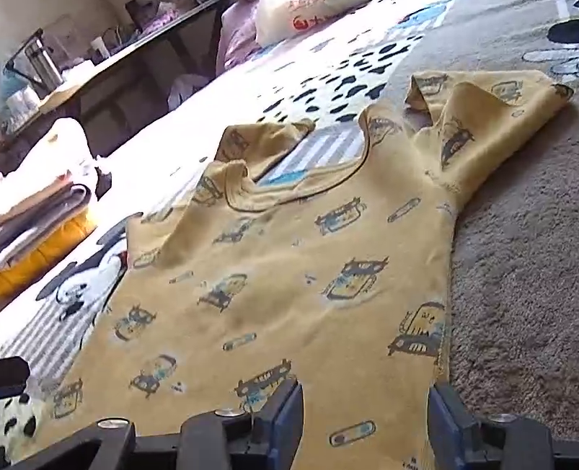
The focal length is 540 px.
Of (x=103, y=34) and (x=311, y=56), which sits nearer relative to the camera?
(x=311, y=56)

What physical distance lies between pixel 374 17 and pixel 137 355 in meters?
0.84

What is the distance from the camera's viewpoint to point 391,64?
1.895 feet

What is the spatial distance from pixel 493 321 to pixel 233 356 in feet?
0.45

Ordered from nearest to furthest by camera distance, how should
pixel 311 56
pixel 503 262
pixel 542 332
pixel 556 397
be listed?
pixel 556 397 < pixel 542 332 < pixel 503 262 < pixel 311 56

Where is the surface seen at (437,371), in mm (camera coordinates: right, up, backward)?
(56, -52, -194)

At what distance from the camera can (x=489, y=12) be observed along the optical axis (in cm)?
60.4

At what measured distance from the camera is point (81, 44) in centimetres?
221.9

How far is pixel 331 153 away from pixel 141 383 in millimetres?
243

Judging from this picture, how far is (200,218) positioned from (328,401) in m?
0.25

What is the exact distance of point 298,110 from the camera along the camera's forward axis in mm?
595

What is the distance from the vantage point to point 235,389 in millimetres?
253

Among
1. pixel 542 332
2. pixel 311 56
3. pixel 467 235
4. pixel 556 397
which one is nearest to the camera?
pixel 556 397

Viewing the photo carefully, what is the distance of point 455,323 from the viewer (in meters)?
0.21

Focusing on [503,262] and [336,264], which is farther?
[336,264]

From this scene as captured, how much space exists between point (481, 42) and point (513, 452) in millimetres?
517

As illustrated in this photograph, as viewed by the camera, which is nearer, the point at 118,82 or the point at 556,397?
the point at 556,397

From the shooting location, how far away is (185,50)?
2350mm

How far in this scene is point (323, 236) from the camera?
1.088 feet

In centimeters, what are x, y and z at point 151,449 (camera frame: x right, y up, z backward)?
(-2.6, -3.8, -9.1)

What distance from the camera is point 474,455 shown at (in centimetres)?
8.8

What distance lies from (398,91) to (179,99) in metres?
1.73

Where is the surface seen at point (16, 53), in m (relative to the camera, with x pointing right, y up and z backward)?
(-1.089, 0.713, -1.835)
